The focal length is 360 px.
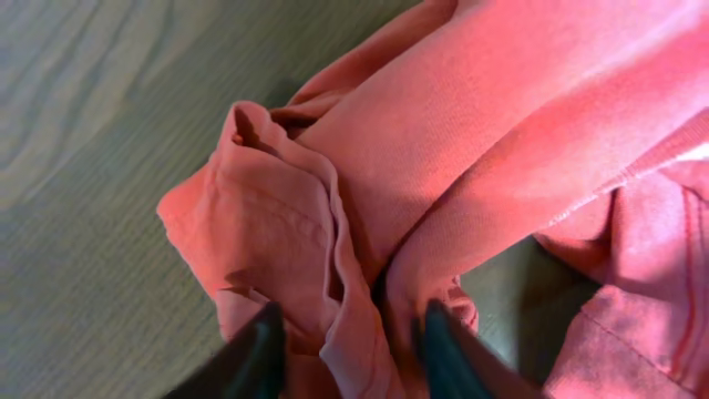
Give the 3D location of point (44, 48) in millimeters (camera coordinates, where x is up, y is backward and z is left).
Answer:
(76, -180, 155)

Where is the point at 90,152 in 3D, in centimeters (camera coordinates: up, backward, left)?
(2.1, -16.7, 12.2)

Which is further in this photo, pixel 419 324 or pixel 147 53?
pixel 147 53

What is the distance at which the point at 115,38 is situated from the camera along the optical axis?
176 millimetres

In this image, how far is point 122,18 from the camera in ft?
0.582

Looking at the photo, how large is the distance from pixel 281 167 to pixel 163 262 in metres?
0.085

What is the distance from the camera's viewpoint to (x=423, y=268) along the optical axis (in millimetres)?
95

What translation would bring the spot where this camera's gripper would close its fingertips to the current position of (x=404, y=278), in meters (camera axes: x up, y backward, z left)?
(0.013, -0.002, -0.015)

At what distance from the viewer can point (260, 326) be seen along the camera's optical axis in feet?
0.255

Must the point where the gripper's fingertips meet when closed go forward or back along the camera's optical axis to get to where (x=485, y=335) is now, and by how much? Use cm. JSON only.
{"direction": "forward", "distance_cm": 3.9}

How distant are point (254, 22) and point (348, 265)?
133mm

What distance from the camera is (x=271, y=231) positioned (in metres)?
0.108

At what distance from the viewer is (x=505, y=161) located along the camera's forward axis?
9.2 cm

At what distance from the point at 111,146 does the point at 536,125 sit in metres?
0.176

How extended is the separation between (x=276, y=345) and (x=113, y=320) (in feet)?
0.361

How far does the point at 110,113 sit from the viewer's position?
0.556ft

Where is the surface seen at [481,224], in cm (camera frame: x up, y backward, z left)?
(-0.7, -9.4, -3.4)

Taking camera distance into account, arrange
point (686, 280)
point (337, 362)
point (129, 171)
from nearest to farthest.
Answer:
point (337, 362), point (686, 280), point (129, 171)

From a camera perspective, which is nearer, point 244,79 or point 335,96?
point 335,96

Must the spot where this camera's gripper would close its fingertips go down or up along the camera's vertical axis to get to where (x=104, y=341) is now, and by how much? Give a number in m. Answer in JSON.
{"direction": "down", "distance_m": 0.026}

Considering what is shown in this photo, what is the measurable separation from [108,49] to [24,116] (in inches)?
2.06

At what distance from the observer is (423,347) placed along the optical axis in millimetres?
89

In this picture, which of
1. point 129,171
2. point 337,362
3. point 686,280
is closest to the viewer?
point 337,362

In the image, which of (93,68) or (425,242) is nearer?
(425,242)

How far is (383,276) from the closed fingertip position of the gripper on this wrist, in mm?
17

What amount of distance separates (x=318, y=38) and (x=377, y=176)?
0.096 meters

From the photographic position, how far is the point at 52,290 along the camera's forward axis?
158 millimetres
